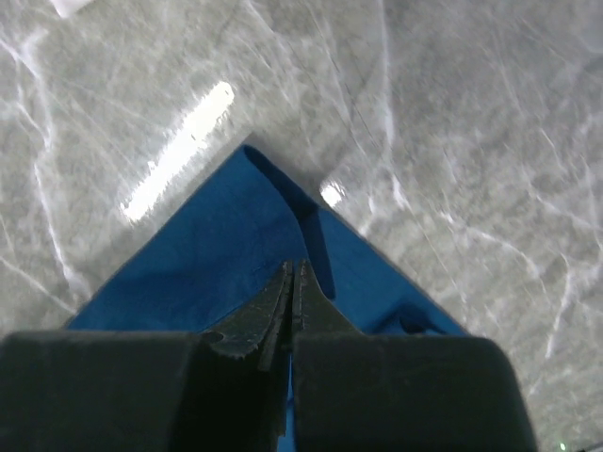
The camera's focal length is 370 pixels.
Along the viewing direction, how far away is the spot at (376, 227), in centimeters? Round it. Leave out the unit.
22
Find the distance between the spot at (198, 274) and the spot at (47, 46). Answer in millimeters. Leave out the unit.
136
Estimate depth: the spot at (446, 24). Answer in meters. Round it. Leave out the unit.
0.16
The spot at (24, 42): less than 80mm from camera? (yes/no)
no
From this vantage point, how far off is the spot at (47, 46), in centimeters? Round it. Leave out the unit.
17
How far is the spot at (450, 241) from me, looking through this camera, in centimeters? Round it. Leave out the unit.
22
